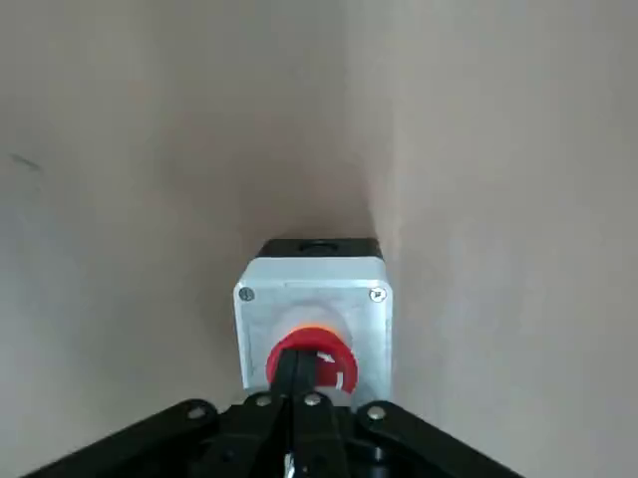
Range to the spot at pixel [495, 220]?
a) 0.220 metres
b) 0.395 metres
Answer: a
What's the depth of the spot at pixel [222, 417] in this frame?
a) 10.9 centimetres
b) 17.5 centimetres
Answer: a
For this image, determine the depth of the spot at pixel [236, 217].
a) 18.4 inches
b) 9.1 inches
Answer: b
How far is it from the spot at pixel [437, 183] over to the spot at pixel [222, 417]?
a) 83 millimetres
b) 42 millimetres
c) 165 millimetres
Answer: c
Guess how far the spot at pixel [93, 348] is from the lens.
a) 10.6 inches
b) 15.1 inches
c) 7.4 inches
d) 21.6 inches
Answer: a
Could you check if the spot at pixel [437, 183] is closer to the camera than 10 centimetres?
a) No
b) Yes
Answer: a
